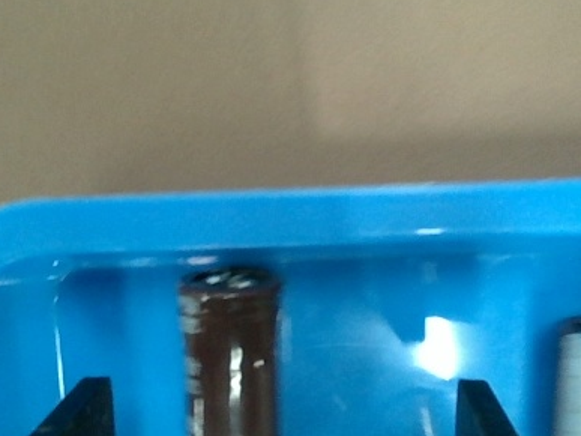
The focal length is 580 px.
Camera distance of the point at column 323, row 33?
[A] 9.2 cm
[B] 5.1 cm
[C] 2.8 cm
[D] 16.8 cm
D
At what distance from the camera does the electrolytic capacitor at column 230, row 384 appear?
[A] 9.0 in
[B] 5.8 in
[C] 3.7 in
B
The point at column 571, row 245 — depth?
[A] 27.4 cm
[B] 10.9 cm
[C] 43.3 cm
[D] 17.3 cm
D
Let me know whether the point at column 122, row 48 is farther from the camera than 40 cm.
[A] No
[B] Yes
A
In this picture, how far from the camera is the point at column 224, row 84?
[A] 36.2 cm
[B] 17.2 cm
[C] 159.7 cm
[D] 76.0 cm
B
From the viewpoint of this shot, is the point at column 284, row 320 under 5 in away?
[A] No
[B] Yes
A
